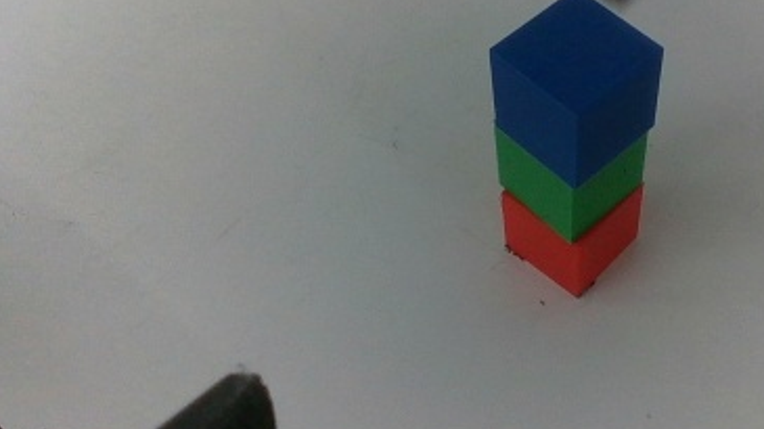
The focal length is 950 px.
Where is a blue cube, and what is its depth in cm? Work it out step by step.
Position in the image: (578, 63)
Opposite edges: (520, 27), (634, 141)
Apparent size = sqrt((634 - 520)**2 + (141 - 27)**2) = 161 px
Actual size ~ 6.8 cm
Distance from the camera = focal length * actual size / apparent size = 950 * 6.8 / 161 = 40.1 cm
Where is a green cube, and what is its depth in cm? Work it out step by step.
Position in the image: (568, 206)
Opposite edges: (501, 183), (632, 189)
Apparent size = sqrt((632 - 501)**2 + (189 - 183)**2) = 131 px
Actual size ~ 6.0 cm
Distance from the camera = focal length * actual size / apparent size = 950 * 6.0 / 131 = 43.5 cm
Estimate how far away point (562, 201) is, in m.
0.410
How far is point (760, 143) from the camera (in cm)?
52.4
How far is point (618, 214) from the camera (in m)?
0.446
